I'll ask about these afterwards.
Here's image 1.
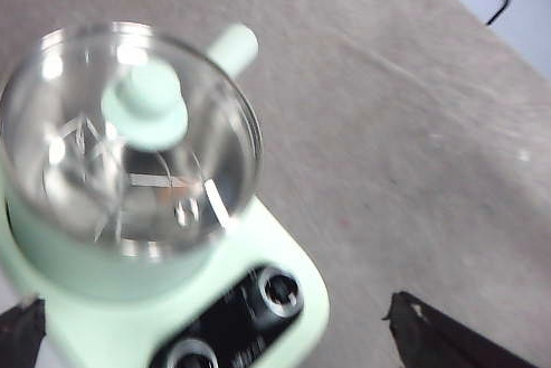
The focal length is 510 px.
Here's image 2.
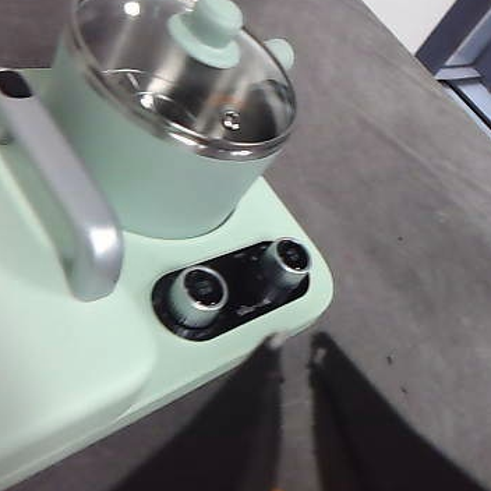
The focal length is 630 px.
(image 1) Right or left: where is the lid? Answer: left
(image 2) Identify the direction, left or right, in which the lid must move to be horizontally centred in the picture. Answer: right
